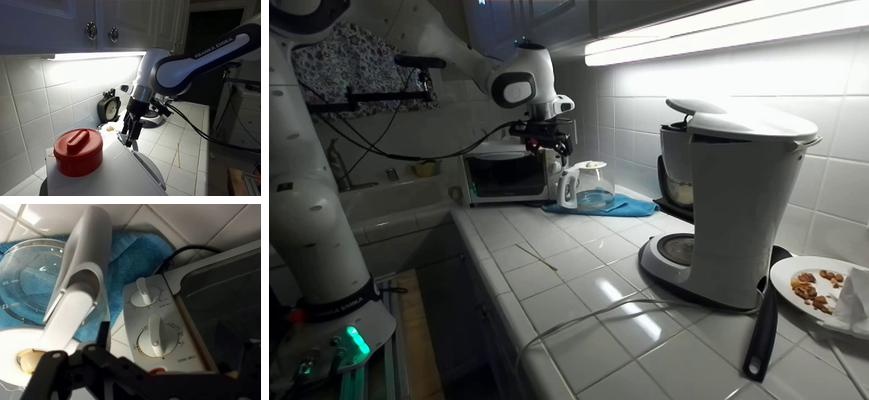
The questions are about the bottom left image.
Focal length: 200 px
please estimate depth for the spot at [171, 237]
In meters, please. ~0.285 meters.
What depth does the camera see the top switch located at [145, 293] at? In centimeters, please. ~23.7 centimeters.
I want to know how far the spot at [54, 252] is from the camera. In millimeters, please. ~230 millimeters.
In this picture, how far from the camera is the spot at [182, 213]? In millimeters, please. ~266 millimeters.
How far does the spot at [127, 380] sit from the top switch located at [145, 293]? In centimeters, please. ~16.1 centimeters.
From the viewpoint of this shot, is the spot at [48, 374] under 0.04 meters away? No.
